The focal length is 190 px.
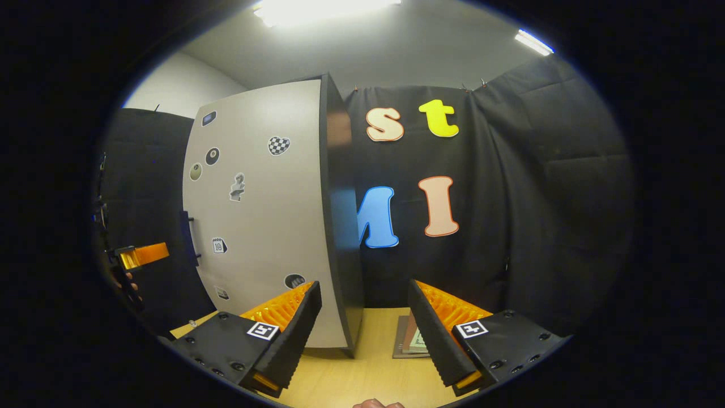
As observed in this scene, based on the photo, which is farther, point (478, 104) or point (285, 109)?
point (478, 104)

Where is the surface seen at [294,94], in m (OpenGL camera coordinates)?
(-0.161, 0.297, -0.317)

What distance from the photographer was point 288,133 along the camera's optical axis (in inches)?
12.74

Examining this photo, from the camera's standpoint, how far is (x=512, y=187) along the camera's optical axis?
0.57 metres

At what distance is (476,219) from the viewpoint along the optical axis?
720 millimetres

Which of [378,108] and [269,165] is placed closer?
[269,165]

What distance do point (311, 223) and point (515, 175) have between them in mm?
801

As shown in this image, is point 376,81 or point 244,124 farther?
point 376,81

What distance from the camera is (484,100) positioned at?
2.106 feet

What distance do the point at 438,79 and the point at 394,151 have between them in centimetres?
72.0

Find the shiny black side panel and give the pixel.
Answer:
(342, 226)

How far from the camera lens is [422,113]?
2.622 feet

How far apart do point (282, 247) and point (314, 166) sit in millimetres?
198

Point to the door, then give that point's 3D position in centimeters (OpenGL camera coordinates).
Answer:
[255, 215], at (-23.2, -1.8, -33.5)

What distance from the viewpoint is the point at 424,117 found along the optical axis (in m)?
0.80

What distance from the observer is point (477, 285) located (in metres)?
0.69

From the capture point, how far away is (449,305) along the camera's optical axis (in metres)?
0.10

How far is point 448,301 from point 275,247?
342mm

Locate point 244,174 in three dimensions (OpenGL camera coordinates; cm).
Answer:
(-26.2, 8.5, -32.9)
